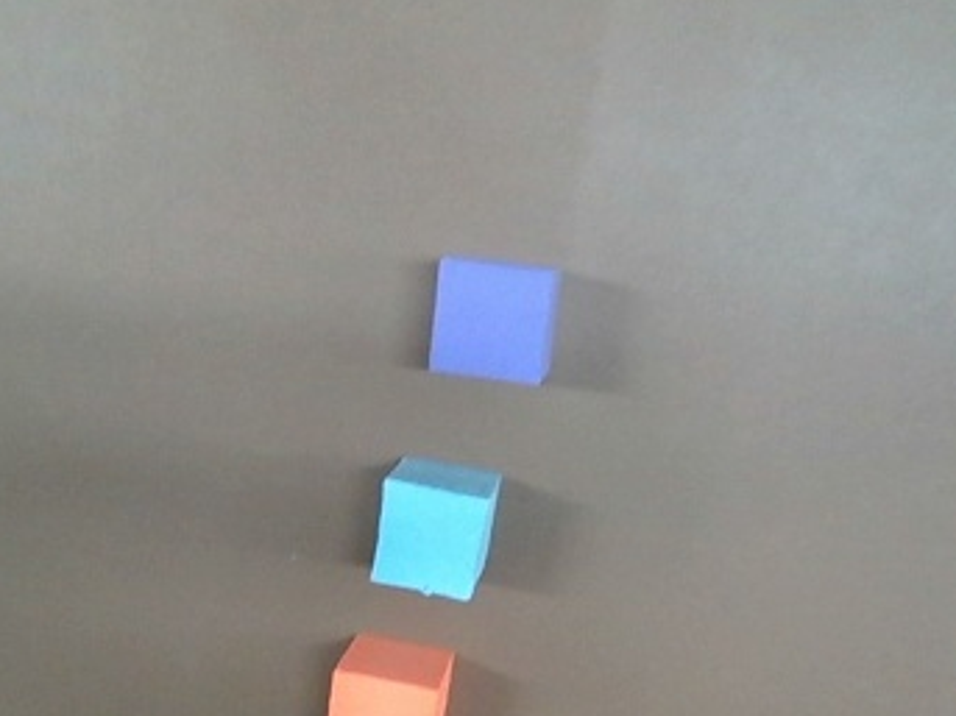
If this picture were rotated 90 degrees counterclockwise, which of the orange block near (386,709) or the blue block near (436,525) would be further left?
the blue block
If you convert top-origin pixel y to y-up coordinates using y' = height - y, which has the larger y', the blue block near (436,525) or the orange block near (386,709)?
the blue block
